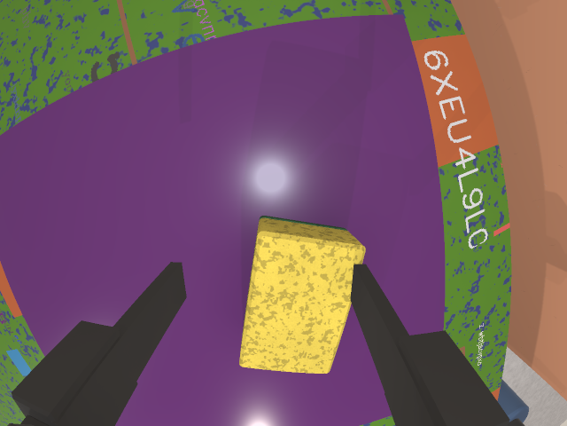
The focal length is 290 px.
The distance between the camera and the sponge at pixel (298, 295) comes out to 146 millimetres.
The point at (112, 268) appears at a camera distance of 179 millimetres.
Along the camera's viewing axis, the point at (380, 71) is 164 millimetres out.
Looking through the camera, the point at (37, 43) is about 140 millimetres away.
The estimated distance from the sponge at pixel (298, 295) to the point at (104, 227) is 137 millimetres.
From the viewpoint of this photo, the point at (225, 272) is 183 millimetres away.
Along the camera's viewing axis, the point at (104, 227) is 173 millimetres out.
